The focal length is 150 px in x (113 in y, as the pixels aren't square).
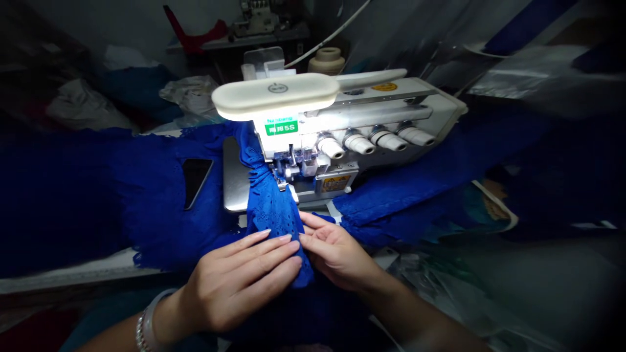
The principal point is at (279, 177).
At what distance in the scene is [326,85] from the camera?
3.72 inches

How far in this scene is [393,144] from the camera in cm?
16.0

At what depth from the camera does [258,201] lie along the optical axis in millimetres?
222

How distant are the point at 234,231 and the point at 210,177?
0.560 feet

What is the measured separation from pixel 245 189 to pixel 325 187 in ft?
0.452

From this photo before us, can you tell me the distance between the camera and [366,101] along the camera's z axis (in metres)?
0.156

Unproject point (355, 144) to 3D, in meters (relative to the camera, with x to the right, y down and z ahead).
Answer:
(0.084, -0.049, 0.169)

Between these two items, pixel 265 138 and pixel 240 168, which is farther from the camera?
pixel 240 168

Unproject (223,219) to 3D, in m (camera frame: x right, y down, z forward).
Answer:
(-0.114, 0.111, 0.306)

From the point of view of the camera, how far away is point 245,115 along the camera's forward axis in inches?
3.52

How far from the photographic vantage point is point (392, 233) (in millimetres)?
255

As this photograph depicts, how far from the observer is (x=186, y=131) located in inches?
19.85

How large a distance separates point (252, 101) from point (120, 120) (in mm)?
2058

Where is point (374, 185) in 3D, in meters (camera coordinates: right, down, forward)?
(0.171, 0.019, 0.276)

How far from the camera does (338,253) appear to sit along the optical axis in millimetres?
164

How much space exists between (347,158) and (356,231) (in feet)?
0.576

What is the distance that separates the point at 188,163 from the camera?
400 millimetres

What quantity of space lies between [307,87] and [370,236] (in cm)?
30.0

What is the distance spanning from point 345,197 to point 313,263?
156 millimetres
